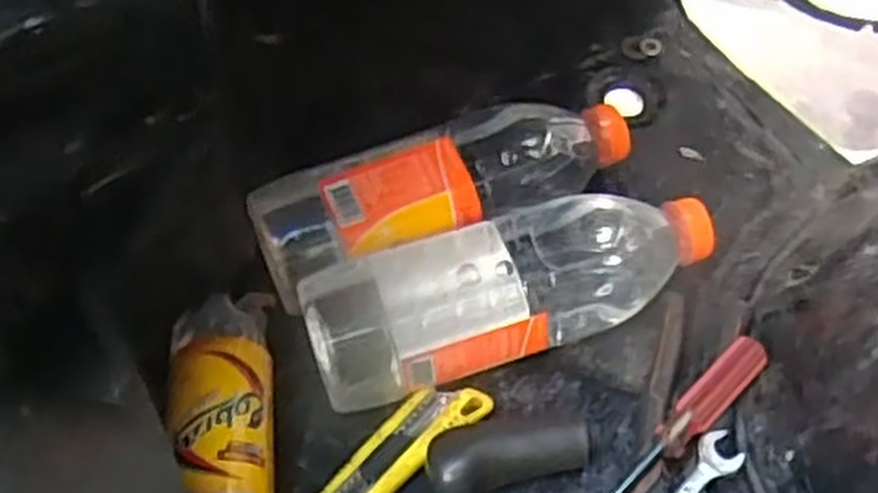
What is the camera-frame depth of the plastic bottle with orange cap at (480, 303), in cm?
58.4
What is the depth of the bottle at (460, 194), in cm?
62.0
